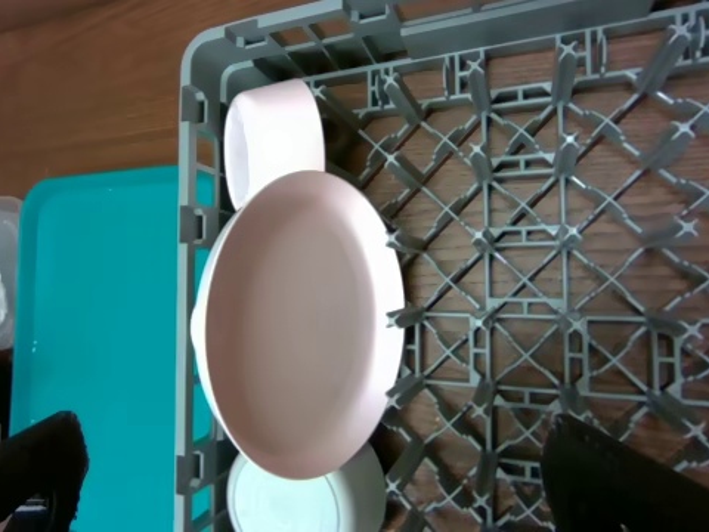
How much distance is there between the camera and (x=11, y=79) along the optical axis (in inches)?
23.04

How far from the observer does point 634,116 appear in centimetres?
35.0

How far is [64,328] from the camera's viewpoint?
525 mm

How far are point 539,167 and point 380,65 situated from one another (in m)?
0.15

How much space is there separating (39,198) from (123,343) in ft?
0.69

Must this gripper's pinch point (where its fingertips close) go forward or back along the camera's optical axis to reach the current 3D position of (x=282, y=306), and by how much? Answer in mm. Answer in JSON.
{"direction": "forward", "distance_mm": 204}

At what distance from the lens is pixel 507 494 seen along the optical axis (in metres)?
0.35

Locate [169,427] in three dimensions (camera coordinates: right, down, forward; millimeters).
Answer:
(-187, 163, 467)

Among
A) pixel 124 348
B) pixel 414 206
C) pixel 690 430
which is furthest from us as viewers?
pixel 124 348

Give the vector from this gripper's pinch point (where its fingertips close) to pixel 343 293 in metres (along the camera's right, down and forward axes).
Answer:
(0.000, -0.015, 0.249)

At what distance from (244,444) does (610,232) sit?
0.28 metres

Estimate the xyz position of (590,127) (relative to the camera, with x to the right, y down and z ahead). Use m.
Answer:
(0.167, -0.099, 0.355)

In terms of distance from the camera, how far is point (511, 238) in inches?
14.57

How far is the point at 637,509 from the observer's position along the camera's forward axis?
0.07 m

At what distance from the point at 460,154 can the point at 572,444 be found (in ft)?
1.02

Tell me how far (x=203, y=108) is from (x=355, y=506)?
318 mm

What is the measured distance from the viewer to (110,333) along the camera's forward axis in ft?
1.64

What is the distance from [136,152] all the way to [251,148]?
25.2cm

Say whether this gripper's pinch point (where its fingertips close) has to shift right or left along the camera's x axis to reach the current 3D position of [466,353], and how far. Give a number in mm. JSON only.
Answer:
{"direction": "right", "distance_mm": 92}

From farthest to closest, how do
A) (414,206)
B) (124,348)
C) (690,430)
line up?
(124,348)
(414,206)
(690,430)

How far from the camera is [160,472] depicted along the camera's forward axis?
1.534 feet

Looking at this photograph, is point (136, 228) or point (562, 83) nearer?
point (562, 83)

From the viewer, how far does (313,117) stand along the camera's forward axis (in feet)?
1.06

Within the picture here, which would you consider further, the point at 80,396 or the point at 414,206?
the point at 80,396

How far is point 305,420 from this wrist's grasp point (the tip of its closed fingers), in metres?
0.21

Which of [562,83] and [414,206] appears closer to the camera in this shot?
[562,83]

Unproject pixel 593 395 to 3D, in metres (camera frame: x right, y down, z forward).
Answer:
(0.161, 0.088, 0.340)
